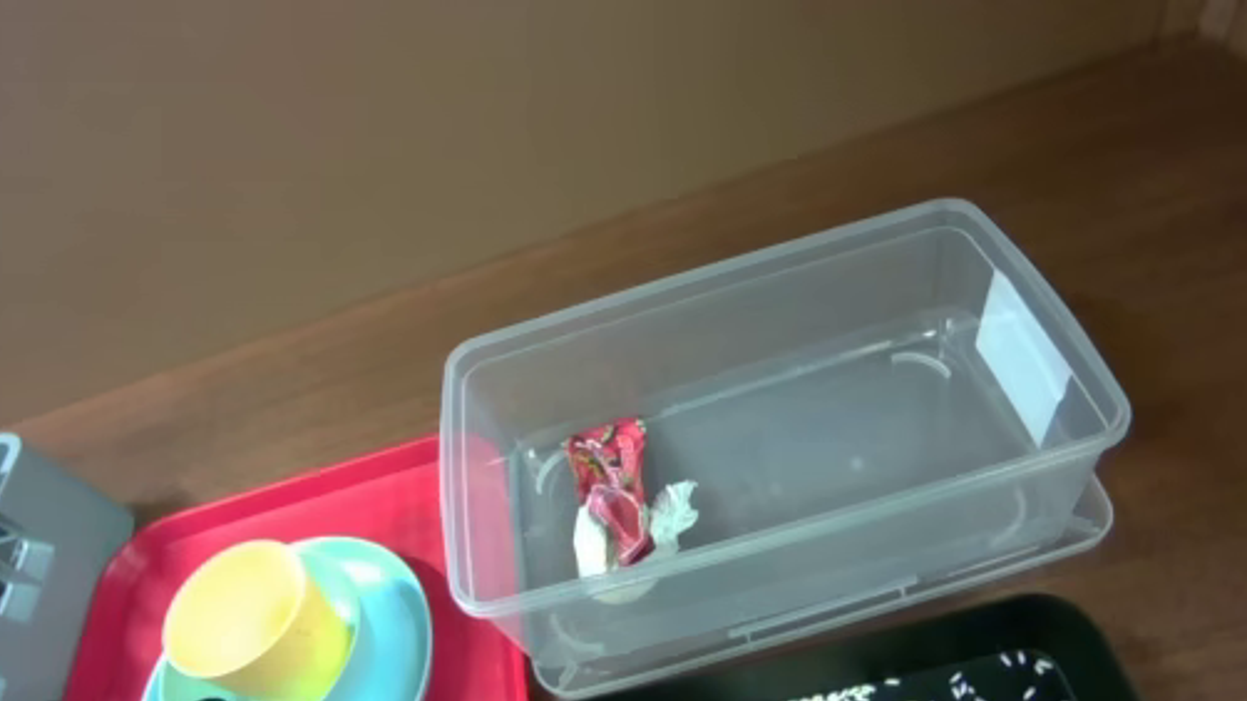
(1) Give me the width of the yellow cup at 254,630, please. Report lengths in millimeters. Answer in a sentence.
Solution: Side to side, the width of the yellow cup at 254,630 is about 92 millimeters.
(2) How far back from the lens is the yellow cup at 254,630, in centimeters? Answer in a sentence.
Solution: Seen from the camera, the yellow cup at 254,630 lies at a depth of 40.7 centimeters.
